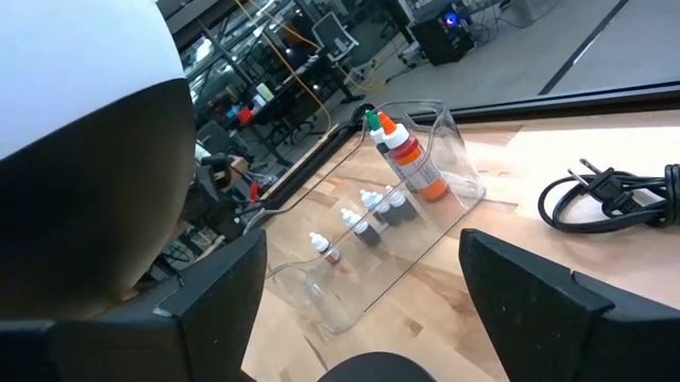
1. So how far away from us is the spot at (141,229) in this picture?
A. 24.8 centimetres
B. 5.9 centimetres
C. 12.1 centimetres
C
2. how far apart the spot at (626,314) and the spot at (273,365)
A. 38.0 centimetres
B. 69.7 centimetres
A
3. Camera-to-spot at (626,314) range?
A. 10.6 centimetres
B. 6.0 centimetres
B
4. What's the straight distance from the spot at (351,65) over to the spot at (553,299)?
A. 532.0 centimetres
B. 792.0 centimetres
A
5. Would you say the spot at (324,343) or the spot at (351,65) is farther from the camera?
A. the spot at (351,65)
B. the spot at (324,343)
A
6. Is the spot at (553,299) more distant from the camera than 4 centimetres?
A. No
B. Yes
B
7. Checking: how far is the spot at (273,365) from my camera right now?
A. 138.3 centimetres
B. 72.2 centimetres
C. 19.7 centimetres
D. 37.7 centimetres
D
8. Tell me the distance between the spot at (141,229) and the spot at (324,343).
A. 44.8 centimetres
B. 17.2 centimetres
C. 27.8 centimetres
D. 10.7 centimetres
C
